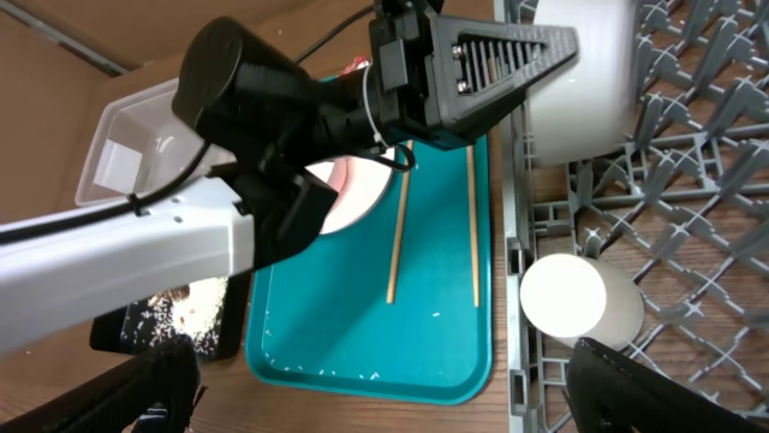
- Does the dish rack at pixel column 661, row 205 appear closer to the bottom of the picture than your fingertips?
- no
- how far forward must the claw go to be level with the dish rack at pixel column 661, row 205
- 236 millimeters
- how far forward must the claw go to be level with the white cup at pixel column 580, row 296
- 140 millimeters
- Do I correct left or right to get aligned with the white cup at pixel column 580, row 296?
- right
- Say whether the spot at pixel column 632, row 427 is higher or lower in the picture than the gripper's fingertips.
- lower
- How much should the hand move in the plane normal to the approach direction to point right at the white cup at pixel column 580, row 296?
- 131 millimeters to the right / 85 millimeters down
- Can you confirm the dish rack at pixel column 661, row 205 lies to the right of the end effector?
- yes
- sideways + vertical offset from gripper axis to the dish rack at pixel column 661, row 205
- 240 millimeters to the right / 59 millimeters down
